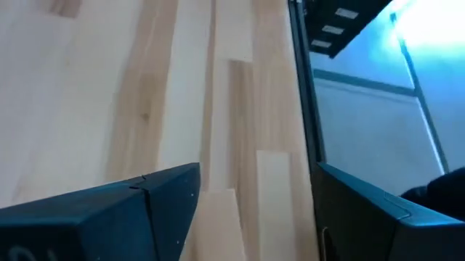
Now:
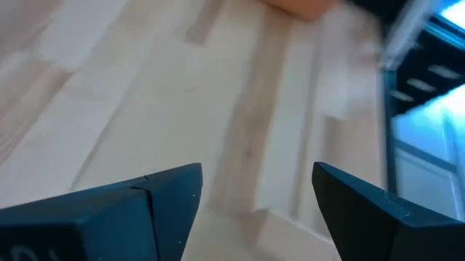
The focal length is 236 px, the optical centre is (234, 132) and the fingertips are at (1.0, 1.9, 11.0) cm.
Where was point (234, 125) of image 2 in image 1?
[124, 89]
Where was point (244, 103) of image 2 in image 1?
[133, 66]
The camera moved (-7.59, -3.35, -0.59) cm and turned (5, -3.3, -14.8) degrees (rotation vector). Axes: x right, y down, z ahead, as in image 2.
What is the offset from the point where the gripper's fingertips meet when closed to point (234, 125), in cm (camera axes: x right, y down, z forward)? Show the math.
In image 1: (124, 89)
Lens distortion: small
Corrected for the turn = (124, 89) rotated by (-5, 3.3, 14.8) degrees = (153, 87)
Disparity in x = 153 - 234 = -81 px
Pixels from centre = 153 - 234 = -81 px
Depth = (focal length · move right - pixels from centre · move ahead) / disparity = (236 · (-7.59) - (-81) · (-0.59)) / (-81) = (-1791.24 - 47.79) / (-81) = -1839.03 / (-81) = 22.7 cm
Right of the camera ≈ -0.1 cm
Down from the camera ≈ -0.8 cm
From the fingertips = (right, down, depth) - fingertips = (-0.1, -0.8, 22.7) - (1.0, 1.9, 11.0) = (-1.1, -2.7, 11.7) cm
Between the fingers? no
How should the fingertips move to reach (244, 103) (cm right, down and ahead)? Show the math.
In image 1: (133, 66)
Lens distortion: small
Corrected for the turn = (133, 66) rotated by (-5, 3.3, 14.8) degrees = (167, 68)
Disparity in x = 167 - 244 = -77 px
Pixels from centre = 167 - 234 = -67 px
Depth = (focal length · move right - pixels from centre · move ahead) / disparity = (236 · (-7.59) - (-67) · (-0.59)) / (-77) = (-1791.24 - 39.53) / (-77) = -1830.77 / (-77) = 23.8 cm
Right of the camera = (x - centre x) · depth / focal length = (244 - 234) · 23.8 / 236 = 1.0 cm
Down from the camera = (y - centre y) · depth / focal length = (103 - 132) · 23.8 / 236 = -2.9 cm
From the fingertips = (right, down, depth) - fingertips = (1.0, -2.9, 23.8) - (1.0, 1.9, 11.0) = (0.0, -4.8, 12.8) cm
Between the fingers? no
